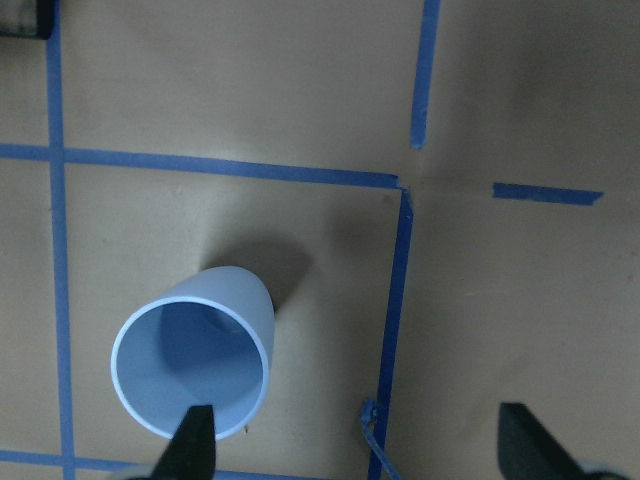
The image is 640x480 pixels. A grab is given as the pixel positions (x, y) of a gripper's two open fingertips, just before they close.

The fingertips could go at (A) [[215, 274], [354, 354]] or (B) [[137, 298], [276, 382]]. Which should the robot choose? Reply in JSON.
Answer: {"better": "B", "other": "finger_hits_object"}

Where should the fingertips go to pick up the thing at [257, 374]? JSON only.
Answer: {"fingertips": [[134, 304], [274, 385]]}

